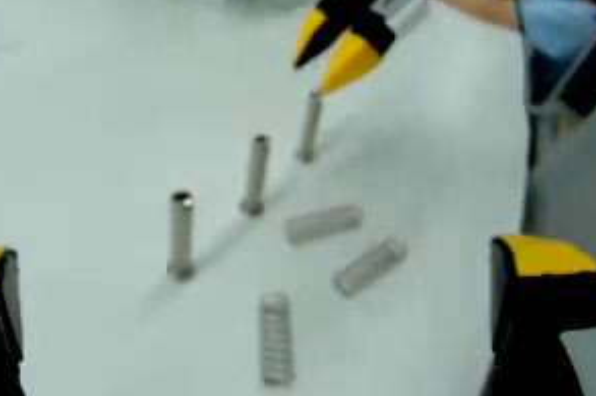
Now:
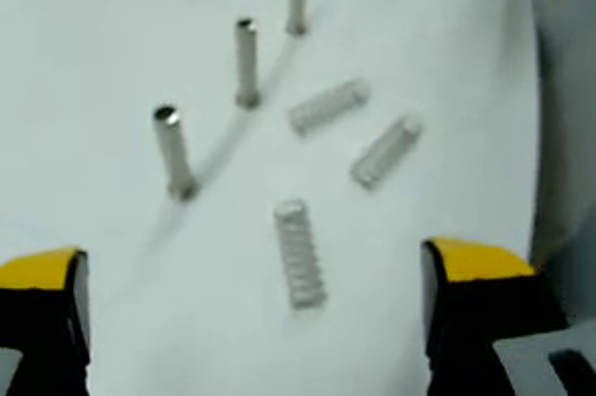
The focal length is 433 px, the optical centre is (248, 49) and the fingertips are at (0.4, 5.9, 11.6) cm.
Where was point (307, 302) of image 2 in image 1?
[277, 381]
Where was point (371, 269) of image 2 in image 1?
[338, 362]
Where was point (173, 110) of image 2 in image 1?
[189, 196]
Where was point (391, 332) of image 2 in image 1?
out of view
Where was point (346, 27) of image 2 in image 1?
[352, 159]
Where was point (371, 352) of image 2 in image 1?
out of view
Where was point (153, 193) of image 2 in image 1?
[155, 267]
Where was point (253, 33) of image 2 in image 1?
[266, 149]
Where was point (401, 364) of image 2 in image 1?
out of view
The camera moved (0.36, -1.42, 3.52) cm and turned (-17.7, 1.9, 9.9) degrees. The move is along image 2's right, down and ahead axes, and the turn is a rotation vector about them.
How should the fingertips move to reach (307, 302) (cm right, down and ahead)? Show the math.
Match in image 1: (277, 381)
Lens distortion: too large to triangulate
Estimated depth ≈ 16.5 cm
Right of the camera ≈ 2.6 cm
Down from the camera ≈ 11.1 cm
From the fingertips = (right, down, depth) − fingertips = (2.6, 11.1, 16.5) − (0.4, 5.9, 11.6) = (2.2, 5.2, 4.9) cm
Between the fingers? no
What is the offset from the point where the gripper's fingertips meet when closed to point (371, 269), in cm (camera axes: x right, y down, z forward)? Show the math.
Match in image 1: (338, 362)
Lens distortion: too large to triangulate
Estimated depth ≈ 17.6 cm
Right of the camera ≈ 5.7 cm
Down from the camera ≈ 10.2 cm
From the fingertips = (right, down, depth) − fingertips = (5.7, 10.2, 17.6) − (0.4, 5.9, 11.6) = (5.3, 4.3, 6.0) cm
Between the fingers? no
